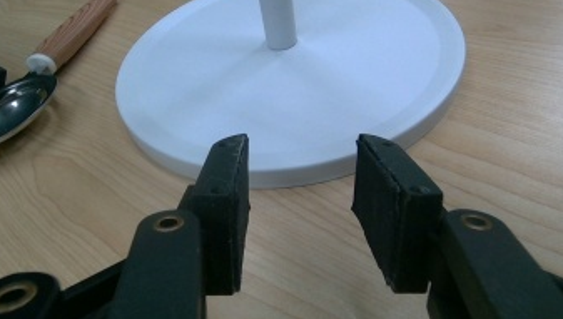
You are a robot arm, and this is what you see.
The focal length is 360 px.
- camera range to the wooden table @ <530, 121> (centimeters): 16.8
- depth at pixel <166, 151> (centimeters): 17.2
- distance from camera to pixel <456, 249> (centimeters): 6.4
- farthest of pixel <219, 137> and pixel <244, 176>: pixel <219, 137>
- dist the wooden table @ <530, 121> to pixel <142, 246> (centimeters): 17.8
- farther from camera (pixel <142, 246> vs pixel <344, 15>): pixel <344, 15>
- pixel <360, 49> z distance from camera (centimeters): 20.8
